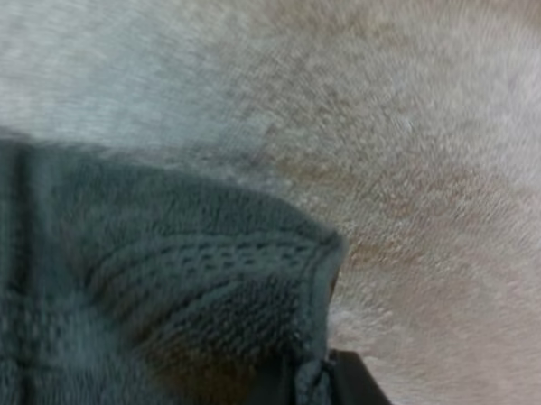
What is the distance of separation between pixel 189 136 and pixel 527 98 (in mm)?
165

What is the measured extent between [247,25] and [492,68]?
0.391 feet

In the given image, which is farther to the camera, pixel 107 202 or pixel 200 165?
pixel 200 165

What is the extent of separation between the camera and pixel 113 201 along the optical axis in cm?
18.1

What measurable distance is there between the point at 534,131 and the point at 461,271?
0.257ft

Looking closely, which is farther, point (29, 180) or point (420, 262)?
point (420, 262)

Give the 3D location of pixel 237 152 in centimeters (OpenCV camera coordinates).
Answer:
(-1.5, -2.3, 25.0)

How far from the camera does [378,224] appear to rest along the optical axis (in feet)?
0.87

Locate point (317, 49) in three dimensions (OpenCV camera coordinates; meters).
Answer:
(0.021, -0.069, 0.251)

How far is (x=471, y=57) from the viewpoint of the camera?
0.26m

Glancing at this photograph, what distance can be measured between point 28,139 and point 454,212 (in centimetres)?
19.8

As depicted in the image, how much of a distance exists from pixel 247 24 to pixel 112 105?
2.70 inches

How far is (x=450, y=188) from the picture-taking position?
26.9cm

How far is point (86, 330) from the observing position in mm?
173

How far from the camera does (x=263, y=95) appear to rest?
0.25 meters

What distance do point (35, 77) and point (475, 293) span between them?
23.0cm

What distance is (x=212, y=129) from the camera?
0.813 ft

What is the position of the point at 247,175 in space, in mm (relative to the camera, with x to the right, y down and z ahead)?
(-10, -12, 252)

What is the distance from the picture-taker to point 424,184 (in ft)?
0.87

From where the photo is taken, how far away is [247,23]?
0.25 meters

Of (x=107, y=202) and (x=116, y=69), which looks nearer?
(x=107, y=202)
